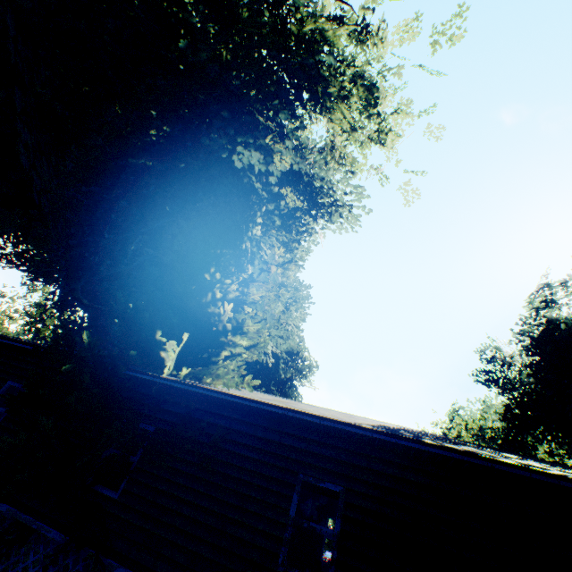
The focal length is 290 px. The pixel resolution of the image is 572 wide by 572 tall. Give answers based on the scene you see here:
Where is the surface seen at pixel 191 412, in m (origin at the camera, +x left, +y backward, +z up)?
(2.54, -7.71, -3.41)

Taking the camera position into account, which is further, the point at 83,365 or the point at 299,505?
the point at 299,505

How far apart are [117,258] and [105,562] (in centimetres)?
732

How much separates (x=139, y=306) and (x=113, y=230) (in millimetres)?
2786

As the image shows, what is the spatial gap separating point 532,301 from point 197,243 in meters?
31.4

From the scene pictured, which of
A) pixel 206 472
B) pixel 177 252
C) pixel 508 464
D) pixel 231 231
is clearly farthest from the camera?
pixel 177 252

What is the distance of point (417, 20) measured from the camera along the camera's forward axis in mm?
11516

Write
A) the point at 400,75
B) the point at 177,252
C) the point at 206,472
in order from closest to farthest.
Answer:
the point at 206,472, the point at 400,75, the point at 177,252

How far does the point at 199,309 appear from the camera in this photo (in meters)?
9.48

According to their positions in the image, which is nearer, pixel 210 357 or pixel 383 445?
pixel 383 445

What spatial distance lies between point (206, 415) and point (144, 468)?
1.79 m

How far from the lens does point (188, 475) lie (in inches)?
264

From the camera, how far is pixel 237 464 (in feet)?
22.0

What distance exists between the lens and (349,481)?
611 centimetres

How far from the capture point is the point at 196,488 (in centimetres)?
650

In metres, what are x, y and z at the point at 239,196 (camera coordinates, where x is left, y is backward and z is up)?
(1.78, -10.87, 3.41)

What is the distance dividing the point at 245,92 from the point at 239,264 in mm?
5404

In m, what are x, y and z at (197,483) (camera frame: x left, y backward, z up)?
(2.04, -6.56, -4.54)

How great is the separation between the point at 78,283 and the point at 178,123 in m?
6.01

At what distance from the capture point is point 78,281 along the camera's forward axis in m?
9.63

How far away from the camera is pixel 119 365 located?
24.2ft

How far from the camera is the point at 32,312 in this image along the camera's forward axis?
3959cm

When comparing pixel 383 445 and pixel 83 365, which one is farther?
pixel 83 365
